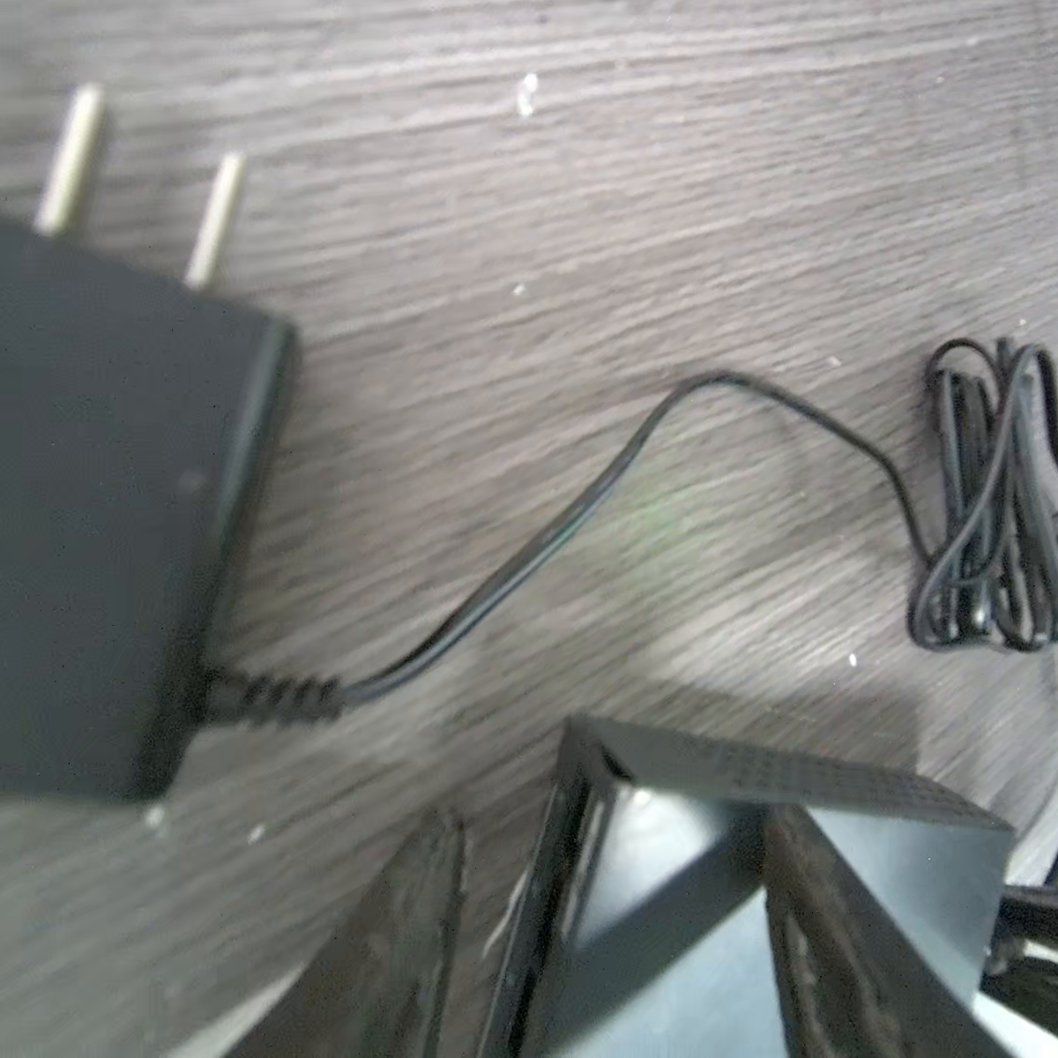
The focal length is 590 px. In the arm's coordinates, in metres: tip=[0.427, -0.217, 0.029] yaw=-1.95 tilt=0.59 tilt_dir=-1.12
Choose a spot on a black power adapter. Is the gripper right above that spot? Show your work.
Black power adapter: at (18, 420)
Where the gripper would land: (601, 848)
Offset right in the image ≈ -0.064 m
Offset up in the image ≈ 0.060 m
Image right, in the arm's axes = (cos(yaw), sin(yaw)) = (cos(-1.95), sin(-1.95)) = (-0.370, -0.929)
Image up, in the arm's axes = (-sin(yaw), cos(yaw)) = (0.929, -0.370)
Move = offset right · image right + offset up · image up = -0.064 · (-0.370, -0.929) + 0.060 · (0.929, -0.370) = (0.079, 0.037) m
Target = tip + move = (0.427, -0.217) + (0.079, 0.037) = (0.506, -0.180) m
Distance to move = √(0.079² + 0.037²) = 0.087 m
Lined up (within 0.02 m)? 0.087 ≥ 0.02, so no
